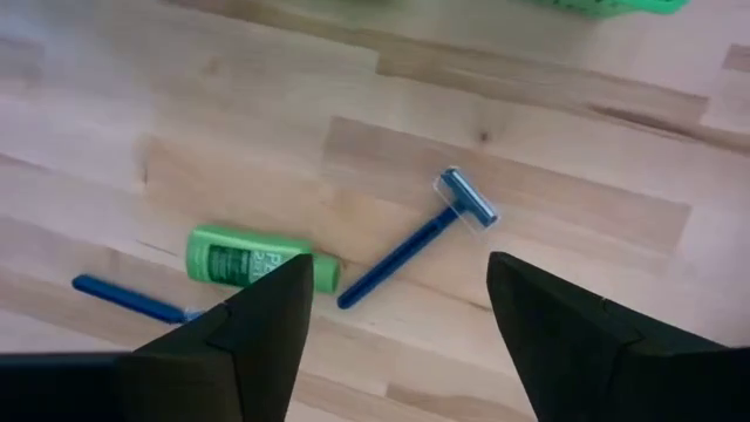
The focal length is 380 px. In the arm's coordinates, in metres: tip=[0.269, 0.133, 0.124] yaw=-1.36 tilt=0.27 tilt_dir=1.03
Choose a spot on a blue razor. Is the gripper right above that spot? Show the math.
Blue razor: at (410, 253)
Spot straight below the gripper: (433, 202)
Error right in the picture ≈ -0.013 m
Error up in the picture ≈ -0.032 m
Picture right, in the arm's axes = (cos(yaw), sin(yaw)) = (cos(-1.36), sin(-1.36)) = (0.209, -0.978)
Picture up, in the arm's axes = (-sin(yaw), cos(yaw)) = (0.978, 0.209)
Move = error right * picture right + error up * picture up = -0.013 * (0.209, -0.978) + (-0.032) * (0.978, 0.209) = (-0.034, 0.006) m
Goal = tip + move = (0.269, 0.133) + (-0.034, 0.006) = (0.235, 0.139) m
Length of the move = sqrt((-0.034)^2 + 0.006^2) = 0.035 m
Lined up (within 0.02 m)? 0.035 >= 0.02, so no
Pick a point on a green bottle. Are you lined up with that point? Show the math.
Green bottle: at (252, 258)
Spot straight below the gripper: (433, 202)
Error right in the picture ≈ -0.110 m
Error up in the picture ≈ -0.034 m
Picture right, in the arm's axes = (cos(yaw), sin(yaw)) = (cos(-1.36), sin(-1.36)) = (0.209, -0.978)
Picture up, in the arm's axes = (-sin(yaw), cos(yaw)) = (0.978, 0.209)
Move = error right * picture right + error up * picture up = -0.110 * (0.209, -0.978) + (-0.034) * (0.978, 0.209) = (-0.056, 0.100) m
Goal = tip + move = (0.269, 0.133) + (-0.056, 0.100) = (0.213, 0.233) m
Length of the move = sqrt((-0.056)^2 + 0.100^2) = 0.115 m
Lined up (within 0.02 m)? 0.115 >= 0.02, so no
